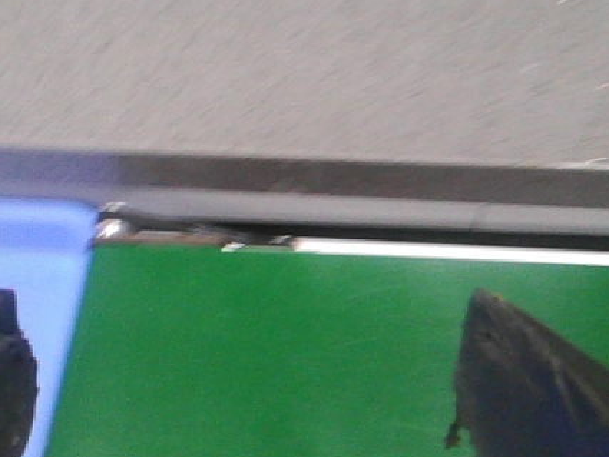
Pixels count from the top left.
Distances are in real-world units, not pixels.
- point-to-point distance point (101, 20)–point (545, 116): 297 mm
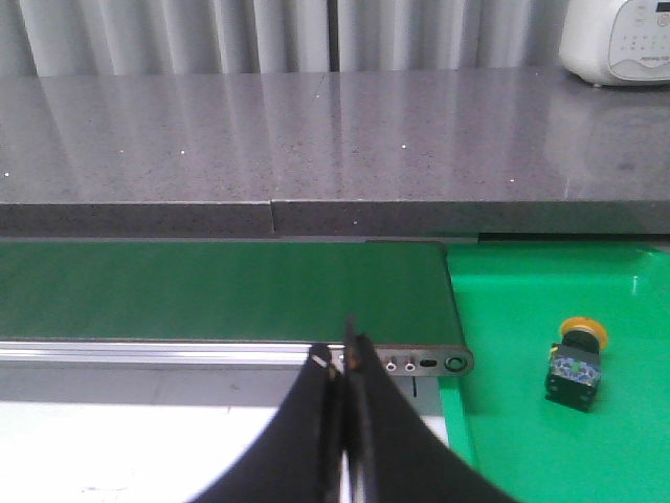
- point-to-point distance point (57, 345)–point (298, 408): 387 mm
